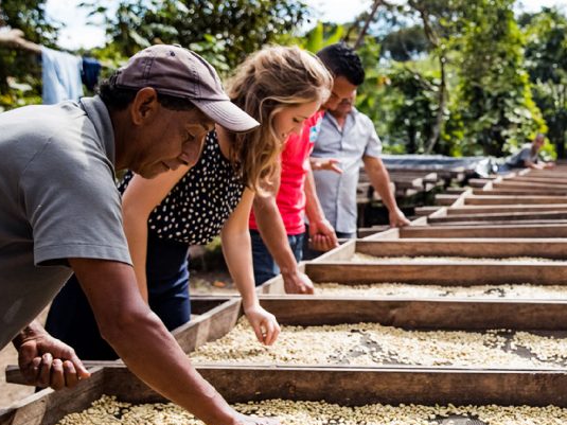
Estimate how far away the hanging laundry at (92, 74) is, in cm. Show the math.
Endpoints: (91, 57), (91, 91)
True span ~ 24.2 cm
Apparent span = 91 - 57 = 34 px
Focal length ~ 780 px
Depth = focal length * true span / apparent span = 780 * 24.2 / 34 = 555.2 cm
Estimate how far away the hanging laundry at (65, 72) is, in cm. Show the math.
Endpoints: (52, 49), (52, 104)
True span ~ 38.2 cm
Apparent span = 104 - 49 = 55 px
Depth = focal length * true span / apparent span = 780 * 38.2 / 55 = 541.7 cm
